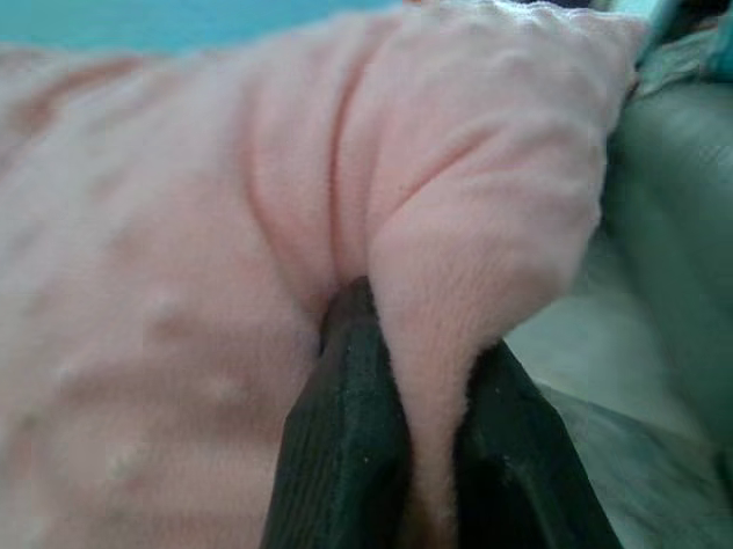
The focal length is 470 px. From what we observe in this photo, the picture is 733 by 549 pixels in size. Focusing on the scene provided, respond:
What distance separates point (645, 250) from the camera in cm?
92.8

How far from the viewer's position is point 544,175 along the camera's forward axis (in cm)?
8.5

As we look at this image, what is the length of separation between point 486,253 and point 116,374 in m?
0.066

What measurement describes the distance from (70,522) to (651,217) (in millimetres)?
1035

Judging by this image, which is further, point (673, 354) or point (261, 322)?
point (673, 354)

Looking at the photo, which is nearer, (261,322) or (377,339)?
(377,339)

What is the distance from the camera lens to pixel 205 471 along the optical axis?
0.076 meters

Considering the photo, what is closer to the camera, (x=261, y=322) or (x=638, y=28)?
(x=261, y=322)

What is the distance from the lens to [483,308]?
0.213ft

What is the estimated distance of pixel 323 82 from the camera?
110 millimetres

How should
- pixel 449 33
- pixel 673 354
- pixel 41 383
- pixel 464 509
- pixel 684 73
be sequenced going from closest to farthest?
pixel 464 509 → pixel 41 383 → pixel 449 33 → pixel 673 354 → pixel 684 73

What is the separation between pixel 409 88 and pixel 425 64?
10mm

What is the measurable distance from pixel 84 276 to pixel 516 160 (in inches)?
3.46

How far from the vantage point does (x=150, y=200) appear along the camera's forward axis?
0.098m

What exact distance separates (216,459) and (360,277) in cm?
3.9

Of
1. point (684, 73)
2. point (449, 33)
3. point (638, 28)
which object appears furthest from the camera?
point (684, 73)

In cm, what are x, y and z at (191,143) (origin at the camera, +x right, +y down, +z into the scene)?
(-3.8, -2.9, 10.4)

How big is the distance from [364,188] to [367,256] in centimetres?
1.6

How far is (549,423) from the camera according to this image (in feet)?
0.198

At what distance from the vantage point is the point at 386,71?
110mm

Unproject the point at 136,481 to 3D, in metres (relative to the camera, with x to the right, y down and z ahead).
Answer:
(-0.037, 0.034, 0.076)

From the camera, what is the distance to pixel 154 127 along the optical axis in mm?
112

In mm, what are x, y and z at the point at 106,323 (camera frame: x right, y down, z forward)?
(-49, 9, 88)
